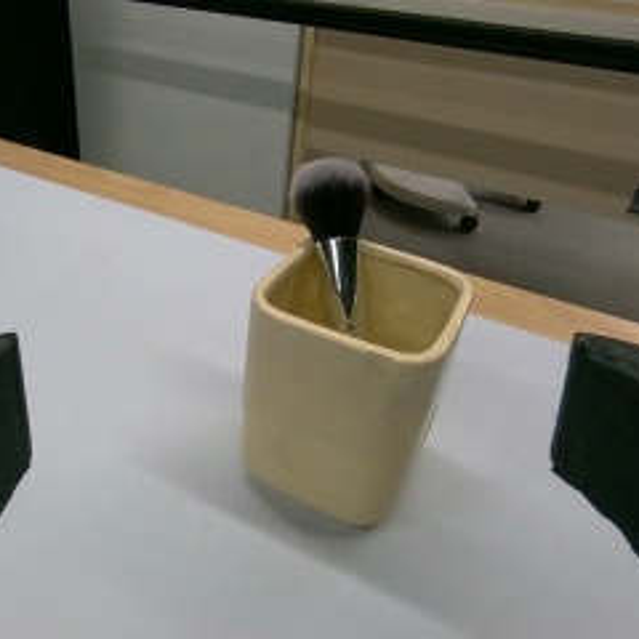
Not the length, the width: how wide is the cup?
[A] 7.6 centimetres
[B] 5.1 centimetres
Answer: A
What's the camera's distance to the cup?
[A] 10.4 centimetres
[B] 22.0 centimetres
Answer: B
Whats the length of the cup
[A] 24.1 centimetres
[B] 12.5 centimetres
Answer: B
